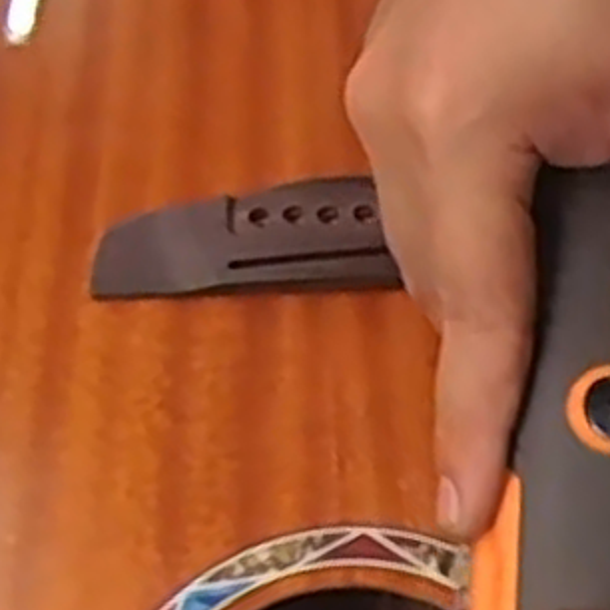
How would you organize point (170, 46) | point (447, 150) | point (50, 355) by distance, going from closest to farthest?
1. point (447, 150)
2. point (50, 355)
3. point (170, 46)

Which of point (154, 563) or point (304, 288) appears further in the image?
point (304, 288)

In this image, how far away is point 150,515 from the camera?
1.154 ft

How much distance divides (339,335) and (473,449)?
0.12 metres

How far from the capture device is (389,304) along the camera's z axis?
384mm

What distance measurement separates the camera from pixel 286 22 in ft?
1.48

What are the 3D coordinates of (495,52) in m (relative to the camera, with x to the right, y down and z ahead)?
(0.038, -0.050, 0.251)

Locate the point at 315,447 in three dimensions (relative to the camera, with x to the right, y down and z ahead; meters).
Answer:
(0.003, 0.040, 0.359)

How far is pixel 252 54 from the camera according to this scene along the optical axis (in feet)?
1.45

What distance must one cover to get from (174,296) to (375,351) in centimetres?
6.3

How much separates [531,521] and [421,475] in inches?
3.63

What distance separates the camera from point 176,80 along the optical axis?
1.442 ft

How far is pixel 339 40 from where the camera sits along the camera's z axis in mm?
445

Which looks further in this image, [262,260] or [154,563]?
[262,260]

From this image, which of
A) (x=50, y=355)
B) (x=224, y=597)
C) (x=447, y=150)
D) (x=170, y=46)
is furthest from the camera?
(x=170, y=46)

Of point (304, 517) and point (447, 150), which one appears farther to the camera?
point (304, 517)

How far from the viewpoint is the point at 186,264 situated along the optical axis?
390mm

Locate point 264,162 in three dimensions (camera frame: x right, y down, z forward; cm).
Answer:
(-1.3, -4.6, 41.2)

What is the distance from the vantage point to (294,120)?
0.42 m

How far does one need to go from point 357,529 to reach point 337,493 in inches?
0.47

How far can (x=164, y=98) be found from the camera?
43.5 centimetres

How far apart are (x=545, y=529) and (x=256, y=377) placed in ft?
0.43

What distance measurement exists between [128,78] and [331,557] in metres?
0.19
